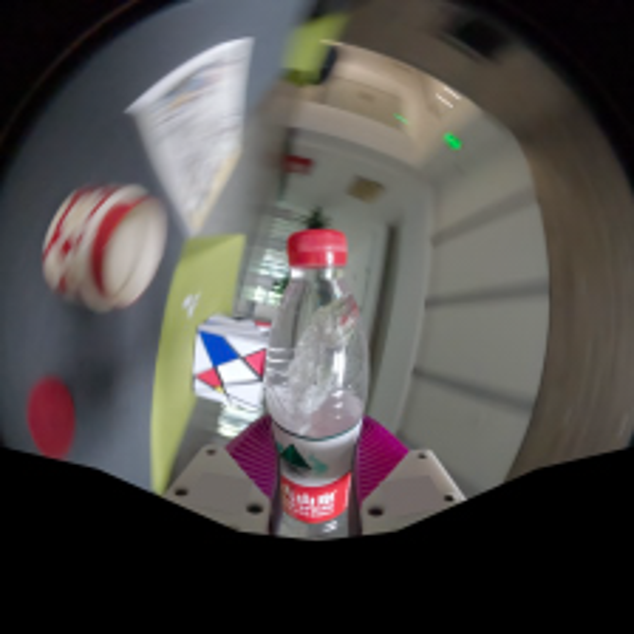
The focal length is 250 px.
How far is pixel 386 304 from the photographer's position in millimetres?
5762

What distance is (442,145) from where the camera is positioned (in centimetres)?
300.6

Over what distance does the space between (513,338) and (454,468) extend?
178.2 centimetres

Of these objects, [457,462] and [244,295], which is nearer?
[457,462]

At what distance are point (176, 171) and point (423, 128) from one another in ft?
17.594

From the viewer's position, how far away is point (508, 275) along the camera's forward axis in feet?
7.609

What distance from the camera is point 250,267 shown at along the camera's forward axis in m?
4.290

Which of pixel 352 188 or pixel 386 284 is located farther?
pixel 386 284

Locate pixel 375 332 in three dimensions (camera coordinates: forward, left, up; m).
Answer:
(5.806, -1.373, -0.389)

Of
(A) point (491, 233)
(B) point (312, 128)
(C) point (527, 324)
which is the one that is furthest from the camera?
(B) point (312, 128)

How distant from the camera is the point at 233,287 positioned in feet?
3.414

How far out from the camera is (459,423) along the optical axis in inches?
101.87

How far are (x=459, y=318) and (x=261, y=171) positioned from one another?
3358mm

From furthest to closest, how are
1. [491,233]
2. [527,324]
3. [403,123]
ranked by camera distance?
[403,123] → [491,233] → [527,324]

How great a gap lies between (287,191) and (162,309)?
6.161 m

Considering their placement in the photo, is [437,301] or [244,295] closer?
[437,301]

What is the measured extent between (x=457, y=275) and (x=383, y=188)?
266.2 centimetres

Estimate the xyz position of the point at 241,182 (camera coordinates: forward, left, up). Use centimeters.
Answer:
(208.9, 73.8, 130.6)

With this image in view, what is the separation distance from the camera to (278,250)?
19.595 ft

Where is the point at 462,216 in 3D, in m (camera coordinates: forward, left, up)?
(3.279, -2.362, 1.621)

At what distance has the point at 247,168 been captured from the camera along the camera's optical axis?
2.074 m

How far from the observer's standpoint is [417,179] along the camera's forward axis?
13.541 feet

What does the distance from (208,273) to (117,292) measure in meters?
0.523
